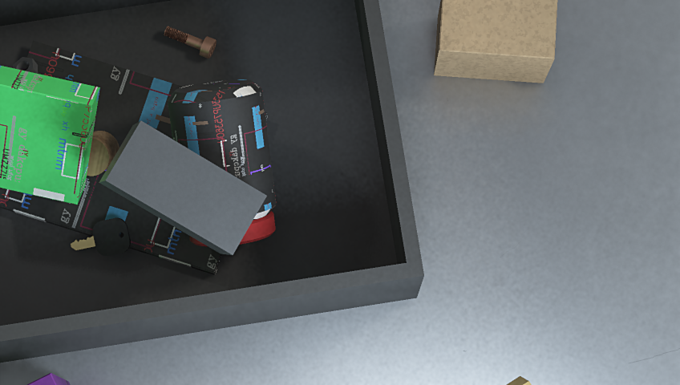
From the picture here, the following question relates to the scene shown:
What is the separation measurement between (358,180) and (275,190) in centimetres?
6.1

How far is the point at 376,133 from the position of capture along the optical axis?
4.232 ft

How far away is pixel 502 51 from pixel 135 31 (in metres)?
0.28

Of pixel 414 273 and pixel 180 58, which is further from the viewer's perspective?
pixel 180 58

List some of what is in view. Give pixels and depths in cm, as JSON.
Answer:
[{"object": "bolt", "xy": [192, 41], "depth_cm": 129.8}, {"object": "block", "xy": [183, 188], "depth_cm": 114.6}]

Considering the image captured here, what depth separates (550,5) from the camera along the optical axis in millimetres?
1243

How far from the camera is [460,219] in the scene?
1287mm

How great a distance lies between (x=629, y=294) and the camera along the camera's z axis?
4.189 feet

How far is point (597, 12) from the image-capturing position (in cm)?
131.6

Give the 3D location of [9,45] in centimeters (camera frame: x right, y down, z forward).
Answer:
(-24.7, -11.0, 130.9)

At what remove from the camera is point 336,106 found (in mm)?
1300

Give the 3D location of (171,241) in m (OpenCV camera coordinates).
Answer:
(-0.122, 0.036, 1.271)

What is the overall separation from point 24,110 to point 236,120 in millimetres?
146

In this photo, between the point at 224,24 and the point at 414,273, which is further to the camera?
the point at 224,24

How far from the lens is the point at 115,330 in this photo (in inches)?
46.88

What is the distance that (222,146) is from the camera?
3.932 ft

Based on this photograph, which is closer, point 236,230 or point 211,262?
point 236,230

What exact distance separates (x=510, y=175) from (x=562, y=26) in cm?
12.1
